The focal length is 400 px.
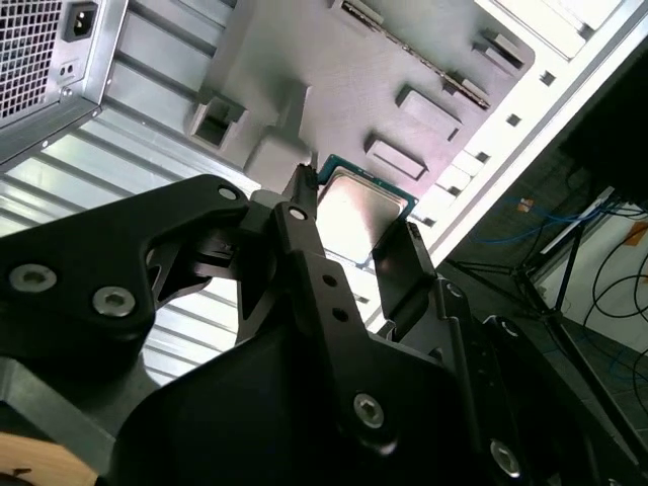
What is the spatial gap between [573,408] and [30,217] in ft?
1.534

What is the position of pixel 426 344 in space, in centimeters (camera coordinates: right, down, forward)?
(2.7, 2.7, 10.5)

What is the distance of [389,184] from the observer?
0.145 m

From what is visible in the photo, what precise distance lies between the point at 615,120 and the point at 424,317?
131.0 cm

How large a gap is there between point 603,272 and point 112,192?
4.962 ft

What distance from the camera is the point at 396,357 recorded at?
0.281 feet

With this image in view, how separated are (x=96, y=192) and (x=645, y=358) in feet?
7.088

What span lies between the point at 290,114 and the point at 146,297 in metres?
0.202

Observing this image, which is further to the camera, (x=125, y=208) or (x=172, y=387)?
(x=125, y=208)

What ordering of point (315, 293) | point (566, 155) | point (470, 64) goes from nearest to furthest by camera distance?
point (315, 293) < point (470, 64) < point (566, 155)

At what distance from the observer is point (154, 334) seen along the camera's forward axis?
1.597ft

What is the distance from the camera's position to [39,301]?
2.31 inches

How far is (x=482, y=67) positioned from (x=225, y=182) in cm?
28.3

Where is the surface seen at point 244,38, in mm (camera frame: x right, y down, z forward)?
(-60, -154, 304)

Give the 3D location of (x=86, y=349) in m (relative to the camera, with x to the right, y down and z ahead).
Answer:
(-0.036, 0.017, 0.061)

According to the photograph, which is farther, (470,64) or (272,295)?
(470,64)

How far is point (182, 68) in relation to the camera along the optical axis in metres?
0.321

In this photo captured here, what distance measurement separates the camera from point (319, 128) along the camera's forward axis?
34.2 centimetres

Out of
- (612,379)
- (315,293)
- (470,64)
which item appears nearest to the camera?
(315,293)

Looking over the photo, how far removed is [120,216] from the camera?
0.082m

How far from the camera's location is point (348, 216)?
147 mm

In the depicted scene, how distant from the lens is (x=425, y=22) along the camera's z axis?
0.298 meters

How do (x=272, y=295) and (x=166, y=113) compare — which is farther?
(x=166, y=113)
